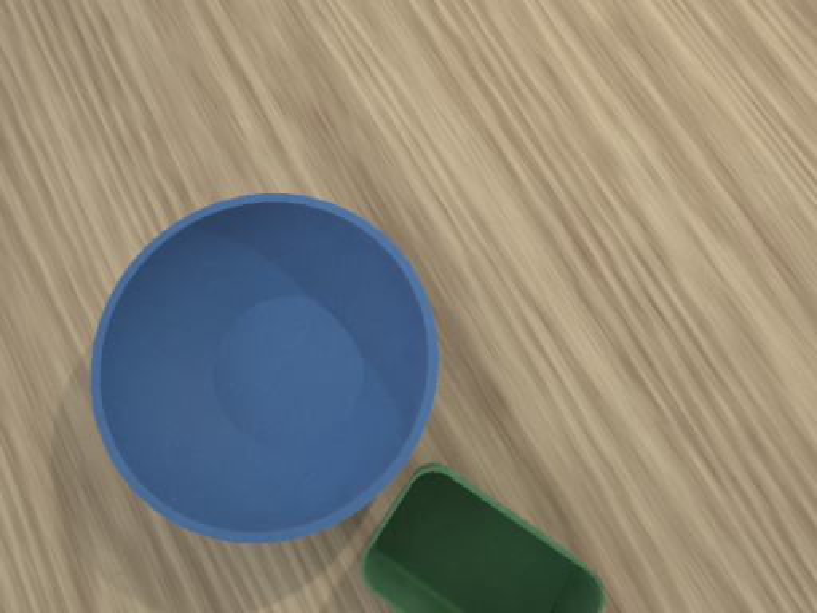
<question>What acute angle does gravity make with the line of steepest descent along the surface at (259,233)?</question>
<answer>32 deg</answer>
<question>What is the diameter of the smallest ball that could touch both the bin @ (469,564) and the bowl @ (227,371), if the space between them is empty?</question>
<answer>6 millimetres</answer>
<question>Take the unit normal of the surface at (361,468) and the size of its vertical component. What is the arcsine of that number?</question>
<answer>37 deg</answer>
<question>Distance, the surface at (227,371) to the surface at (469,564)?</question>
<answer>173 millimetres</answer>
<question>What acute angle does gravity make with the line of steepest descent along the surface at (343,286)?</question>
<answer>51 deg</answer>
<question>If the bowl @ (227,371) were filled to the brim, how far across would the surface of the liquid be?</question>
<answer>163 millimetres</answer>
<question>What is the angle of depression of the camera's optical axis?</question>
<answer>78 deg</answer>
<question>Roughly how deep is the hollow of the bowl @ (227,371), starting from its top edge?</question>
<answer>53 millimetres</answer>
